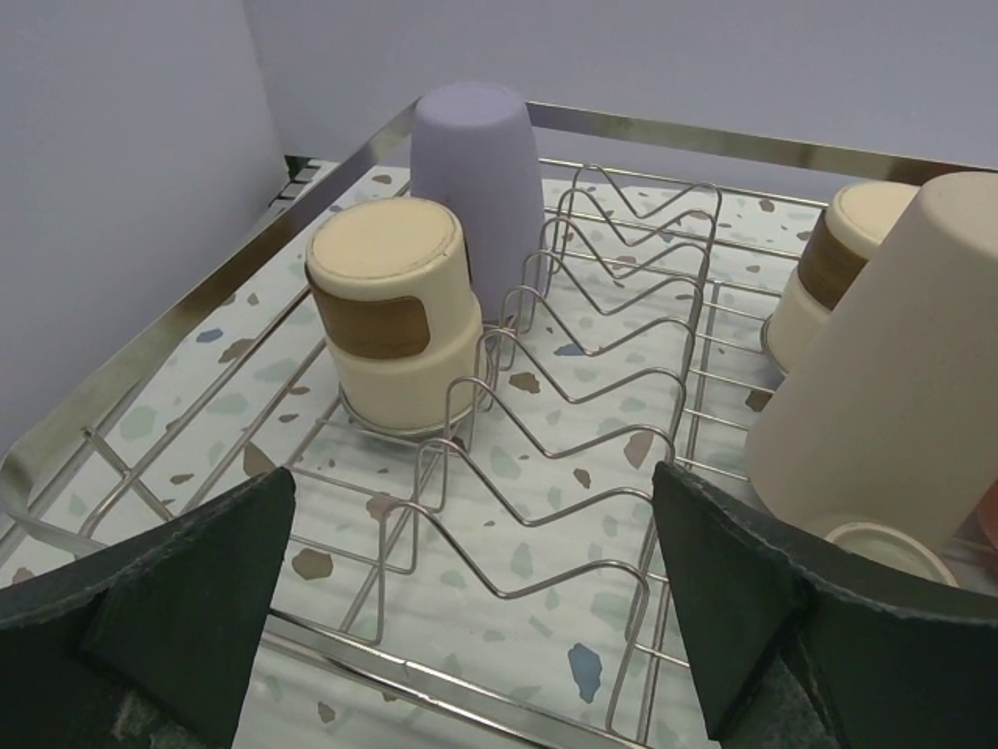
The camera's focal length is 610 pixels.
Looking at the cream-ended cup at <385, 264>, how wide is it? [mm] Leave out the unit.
64
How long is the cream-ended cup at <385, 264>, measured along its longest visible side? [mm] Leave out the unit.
105
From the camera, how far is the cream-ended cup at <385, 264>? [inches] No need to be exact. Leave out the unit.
9
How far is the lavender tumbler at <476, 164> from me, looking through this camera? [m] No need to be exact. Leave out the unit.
0.28
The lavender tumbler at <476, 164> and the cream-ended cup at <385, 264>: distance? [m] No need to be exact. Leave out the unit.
0.08
